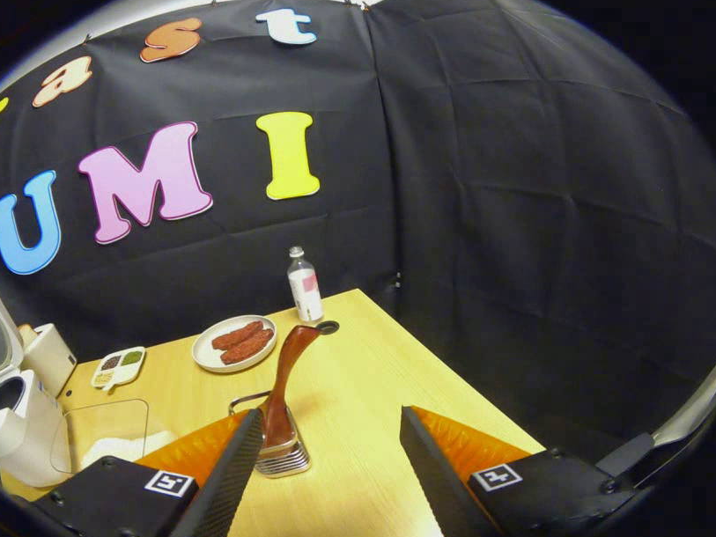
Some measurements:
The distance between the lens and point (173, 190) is sixty-two centimetres.
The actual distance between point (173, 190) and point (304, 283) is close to forty-seven centimetres.
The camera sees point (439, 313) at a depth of ninety-three centimetres.
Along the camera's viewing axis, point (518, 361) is seventy-two centimetres out.
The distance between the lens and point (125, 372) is forty-six centimetres.
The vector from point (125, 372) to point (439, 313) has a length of ninety-six centimetres.
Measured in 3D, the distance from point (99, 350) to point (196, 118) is eighty-six centimetres.
